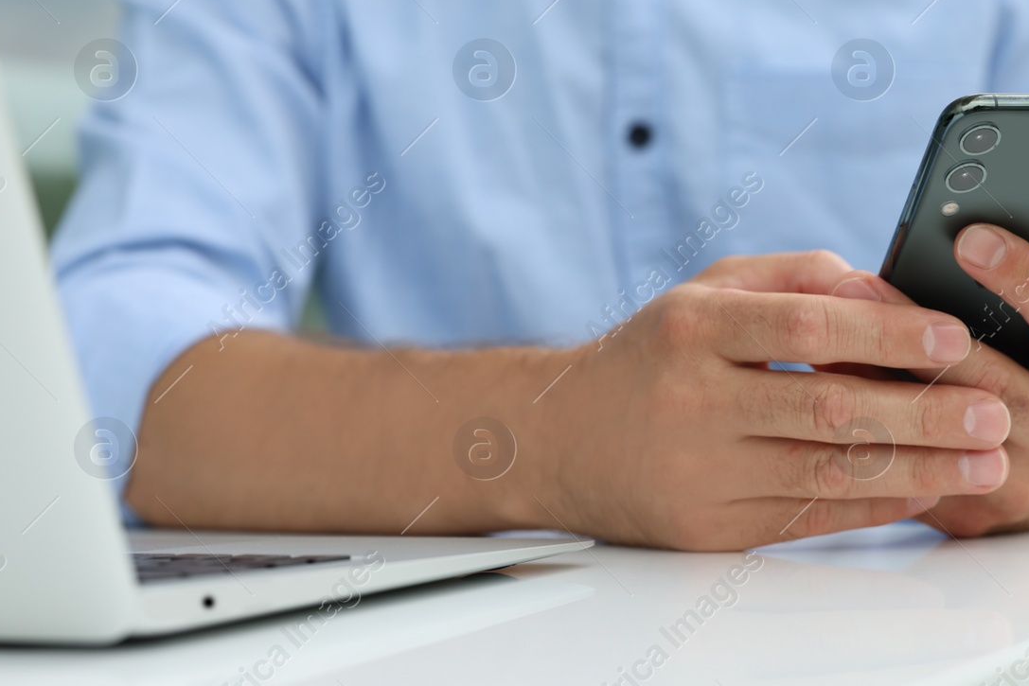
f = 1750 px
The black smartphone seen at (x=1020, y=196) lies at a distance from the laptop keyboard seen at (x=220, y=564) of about 11.9 in.
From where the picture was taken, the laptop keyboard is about 22.8 in away.
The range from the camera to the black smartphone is 24.4 in.
